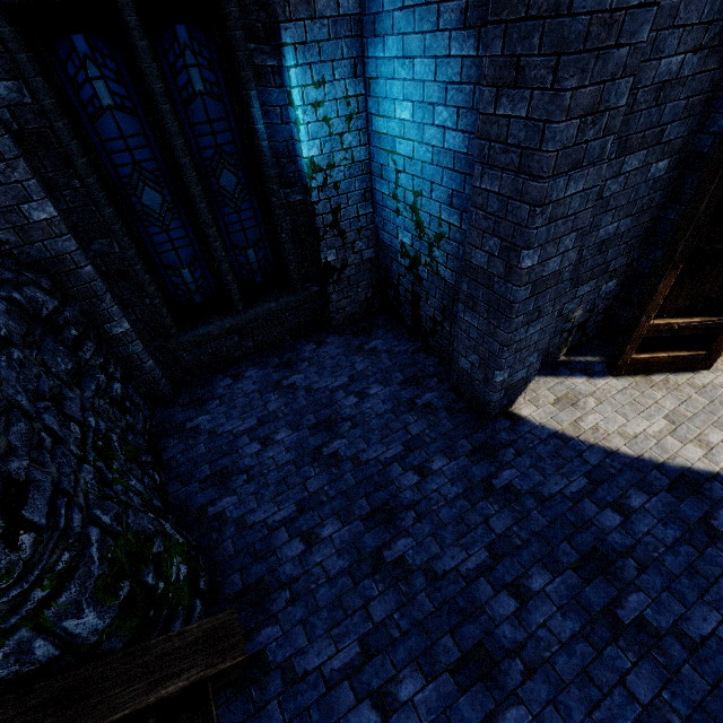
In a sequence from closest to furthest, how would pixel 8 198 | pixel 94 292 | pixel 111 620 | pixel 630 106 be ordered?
pixel 111 620, pixel 630 106, pixel 8 198, pixel 94 292

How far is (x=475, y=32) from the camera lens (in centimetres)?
314

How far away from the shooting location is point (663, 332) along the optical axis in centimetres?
468

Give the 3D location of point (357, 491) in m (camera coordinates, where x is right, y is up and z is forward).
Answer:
(-0.05, -1.54, 4.27)

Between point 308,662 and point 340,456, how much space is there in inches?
80.8

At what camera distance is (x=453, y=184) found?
4.07 meters

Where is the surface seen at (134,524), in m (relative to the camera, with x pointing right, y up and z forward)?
(-1.95, -1.40, 3.11)

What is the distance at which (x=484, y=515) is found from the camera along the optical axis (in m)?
3.94

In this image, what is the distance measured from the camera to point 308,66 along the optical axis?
416 cm

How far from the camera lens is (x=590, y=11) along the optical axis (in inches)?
86.7

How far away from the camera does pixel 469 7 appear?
309 cm

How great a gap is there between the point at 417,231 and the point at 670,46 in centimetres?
282

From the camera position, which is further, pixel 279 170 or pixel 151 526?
pixel 279 170

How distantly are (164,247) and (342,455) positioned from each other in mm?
3776

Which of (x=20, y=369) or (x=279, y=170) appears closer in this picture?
(x=20, y=369)

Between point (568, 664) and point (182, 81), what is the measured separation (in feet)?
22.9

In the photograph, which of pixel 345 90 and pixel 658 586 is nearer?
pixel 658 586

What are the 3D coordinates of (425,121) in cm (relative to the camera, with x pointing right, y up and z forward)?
(72, 270, 406)

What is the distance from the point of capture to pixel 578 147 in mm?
2807

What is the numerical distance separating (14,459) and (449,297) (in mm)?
4610

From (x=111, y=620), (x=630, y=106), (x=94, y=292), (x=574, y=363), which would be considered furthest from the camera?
(x=574, y=363)

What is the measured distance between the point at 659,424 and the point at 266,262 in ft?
19.7

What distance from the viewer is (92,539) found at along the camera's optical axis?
2617 mm
